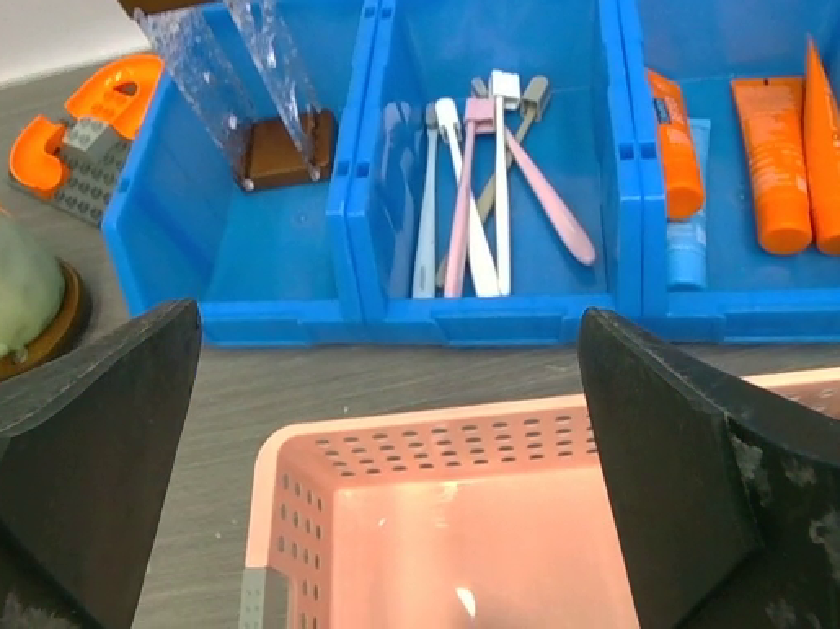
Q: I'd like the distance from the camera to the pink basket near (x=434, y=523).
A. 7 in
B. 3 in
C. 15 in
A: C.
Q: I'd like the distance from the camera to the blue three-part plastic bin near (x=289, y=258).
A. 20 in
B. 30 in
C. 14 in
A: A.
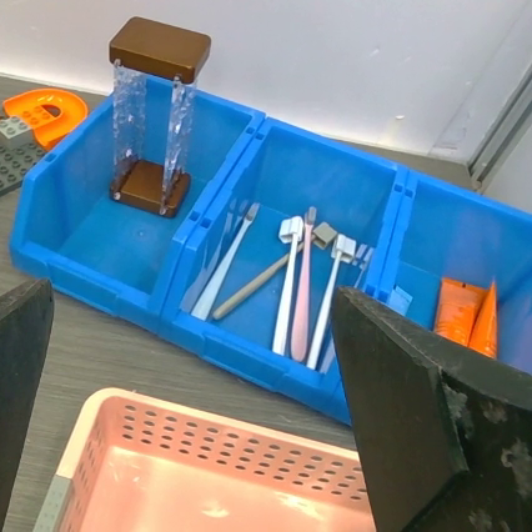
Q: I'd like the distance from the camera to the blue plastic bin near (x=90, y=244).
A. 44 in
B. 22 in
A: B.
Q: I'd like the distance from the camera to the pink basket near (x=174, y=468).
A. 17 in
B. 25 in
C. 37 in
A: A.
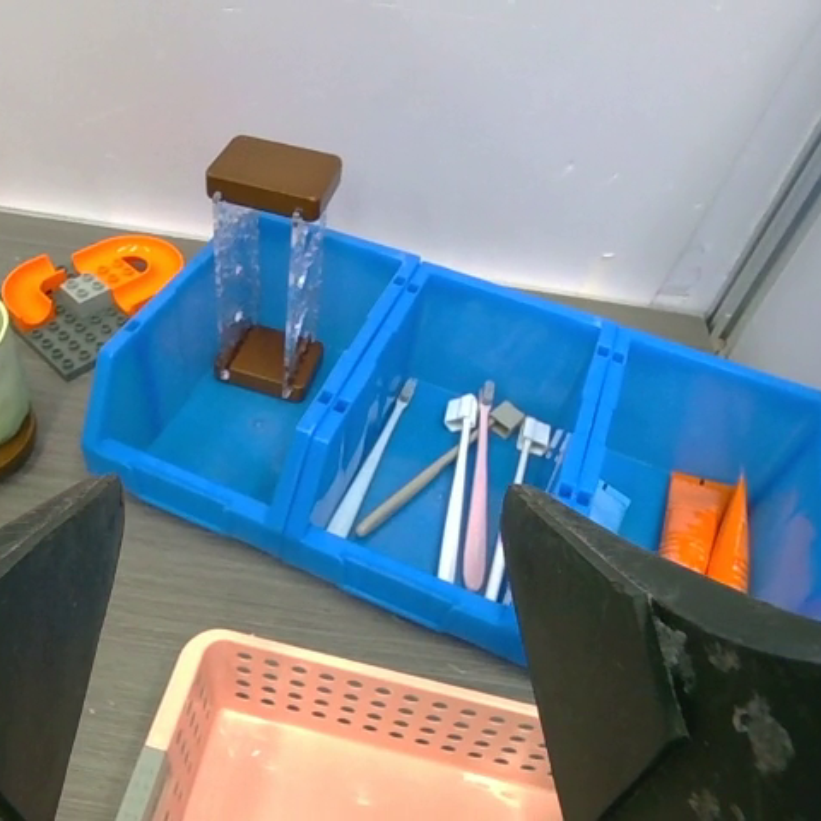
Q: I'd like the distance from the camera to the pink perforated basket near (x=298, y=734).
A. 8 in
B. 17 in
A: B.
